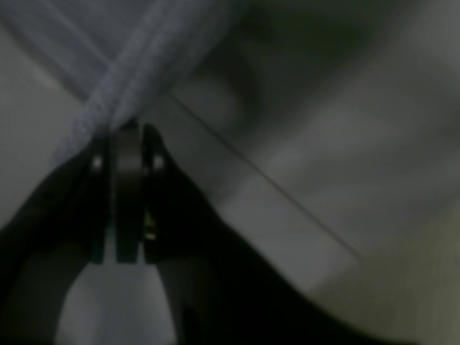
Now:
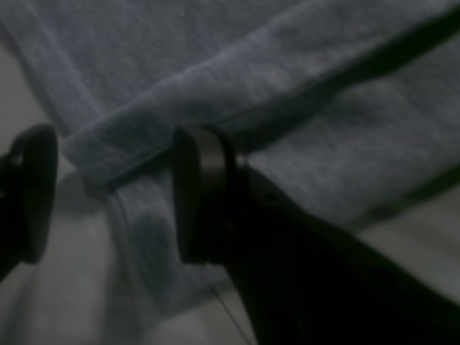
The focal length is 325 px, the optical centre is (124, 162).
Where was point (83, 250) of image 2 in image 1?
[33, 93]
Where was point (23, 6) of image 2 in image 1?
out of view
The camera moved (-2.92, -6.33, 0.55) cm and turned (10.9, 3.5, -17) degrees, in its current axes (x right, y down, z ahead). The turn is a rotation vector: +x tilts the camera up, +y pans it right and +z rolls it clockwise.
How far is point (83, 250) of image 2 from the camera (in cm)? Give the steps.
Same point in image 1: (33, 93)
Lens distortion: small
With the camera's turn undone = (33, 93) rotated by (-10.9, -3.5, 17) degrees = (29, 128)
Disparity in y = 128 - 250 = -122 px
Pixels from centre = 128 - 162 = -34 px
Depth = (focal length · move down - pixels from centre · move ahead) / disparity = (325 · (-6.33) - (-34) · 0.55) / (-122) = (-2057.25 - (-18.7)) / (-122) = -2038.55 / (-122) = 16.7 cm
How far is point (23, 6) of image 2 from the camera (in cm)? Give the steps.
Same point in image 1: out of view, so can't triangulate
Depth by eye ≈ 17.4 cm
